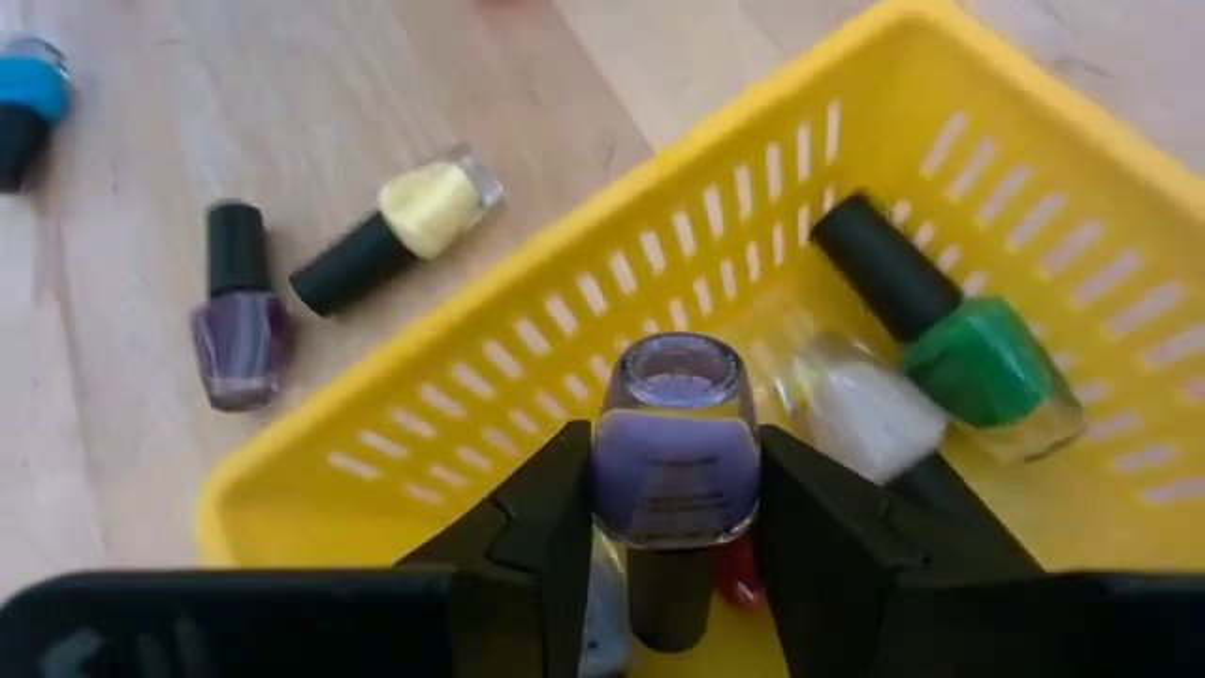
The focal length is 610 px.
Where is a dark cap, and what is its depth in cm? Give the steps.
Position in the image: (906, 289)
Edge pixels: (827, 213), (935, 321)
Apparent size = √((935 - 827)² + (321 - 213)²) = 153 px
Real size ≈ 3.1 cm
Distance from the camera = focal length · real size / apparent size = 610 · 3.1 / 153 = 12.4 cm
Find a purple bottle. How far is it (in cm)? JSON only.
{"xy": [674, 460], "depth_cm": 8.0}
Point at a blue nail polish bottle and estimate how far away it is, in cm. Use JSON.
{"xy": [34, 85], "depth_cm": 22.1}
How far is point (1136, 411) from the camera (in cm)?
10.7
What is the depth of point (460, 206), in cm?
16.5
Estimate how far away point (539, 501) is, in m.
0.07
